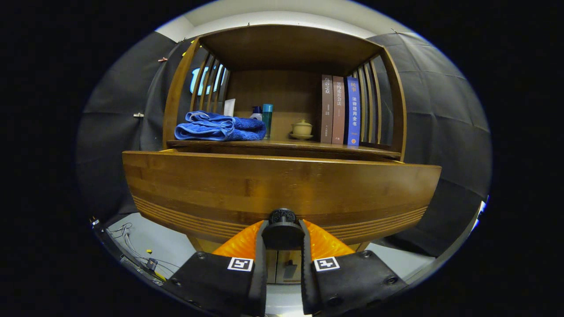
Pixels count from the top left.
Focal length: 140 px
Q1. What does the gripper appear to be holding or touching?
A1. a dark round knob

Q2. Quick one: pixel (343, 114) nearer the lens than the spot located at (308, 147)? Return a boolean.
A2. false

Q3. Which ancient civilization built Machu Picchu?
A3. the Inca

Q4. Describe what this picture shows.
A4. A gripper is at the knob of a wide wooden drawer, below a shelf holding a folded blue cloth, some books and a few small items.

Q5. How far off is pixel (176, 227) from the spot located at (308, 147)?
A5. about 0.253 meters

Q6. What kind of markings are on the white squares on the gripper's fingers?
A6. black and white tag patterns

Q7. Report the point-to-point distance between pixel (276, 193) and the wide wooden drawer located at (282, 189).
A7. about 0.008 meters

